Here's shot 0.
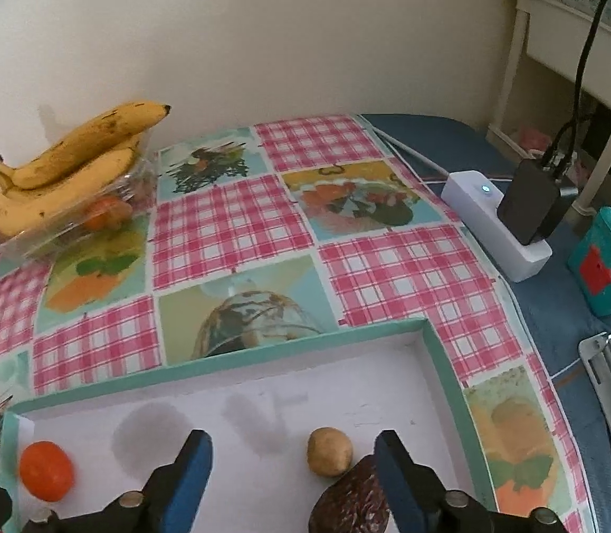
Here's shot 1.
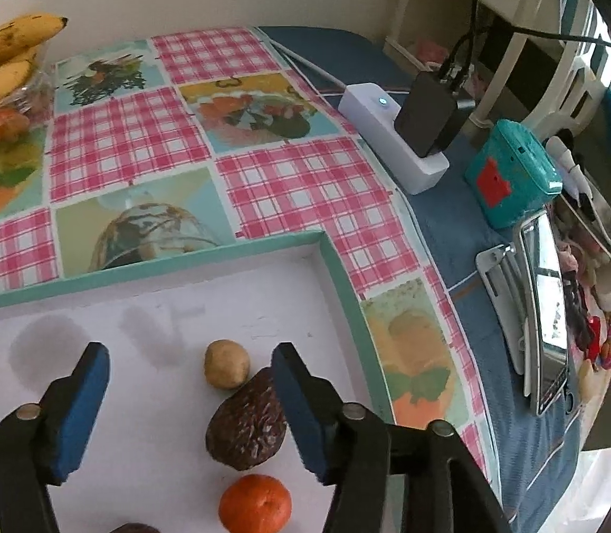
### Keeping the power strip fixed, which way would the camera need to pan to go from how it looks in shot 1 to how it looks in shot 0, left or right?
Left.

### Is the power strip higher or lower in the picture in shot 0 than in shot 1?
Lower.

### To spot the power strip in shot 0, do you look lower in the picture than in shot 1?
Yes.

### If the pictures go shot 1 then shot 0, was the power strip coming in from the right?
No.

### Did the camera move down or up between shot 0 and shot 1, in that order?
Down.

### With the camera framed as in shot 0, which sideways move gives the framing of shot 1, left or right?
Right.

